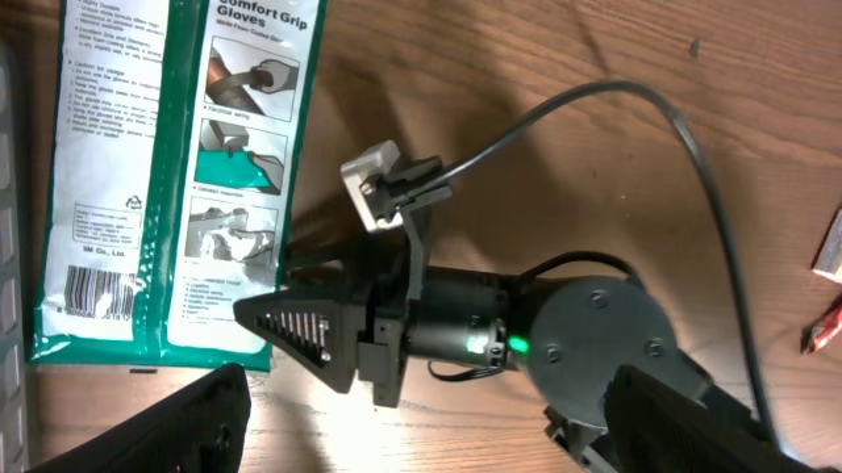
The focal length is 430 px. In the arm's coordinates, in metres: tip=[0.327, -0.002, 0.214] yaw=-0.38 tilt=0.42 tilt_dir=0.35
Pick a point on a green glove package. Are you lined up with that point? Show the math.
Green glove package: at (186, 92)
Spot straight below the gripper: (324, 230)
Offset right in the picture ≈ -0.079 m
Offset up in the picture ≈ 0.089 m
Picture right, in the arm's axes = (cos(yaw), sin(yaw)) = (cos(-0.38), sin(-0.38)) = (0.929, -0.371)
Picture up, in the arm's axes = (-sin(yaw), cos(yaw)) = (0.371, 0.929)
Move = offset right × picture right + offset up × picture up = -0.079 × (0.929, -0.371) + 0.089 × (0.371, 0.929) = (-0.040, 0.112) m
Goal = tip + move = (0.327, -0.002) + (-0.040, 0.112) = (0.287, 0.110) m
Length of the move = √((-0.040)² + 0.112²) = 0.119 m
Lined up (within 0.02 m)? 0.119 ≥ 0.02, so no
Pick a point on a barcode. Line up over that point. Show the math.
Barcode: at (98, 289)
Spot straight below the gripper: (324, 230)
Offset right in the picture ≈ -0.139 m
Offset up in the picture ≈ -0.030 m
Picture right, in the arm's axes = (cos(yaw), sin(yaw)) = (cos(-0.38), sin(-0.38)) = (0.929, -0.371)
Picture up, in the arm's axes = (-sin(yaw), cos(yaw)) = (0.371, 0.929)
Move = offset right × picture right + offset up × picture up = -0.139 × (0.929, -0.371) + (-0.030) × (0.371, 0.929) = (-0.140, 0.024) m
Goal = tip + move = (0.327, -0.002) + (-0.140, 0.024) = (0.187, 0.022) m
Length of the move = √((-0.140)² + 0.024²) = 0.142 m
Lined up already (within 0.02 m)? 0.142 ≥ 0.02, so no
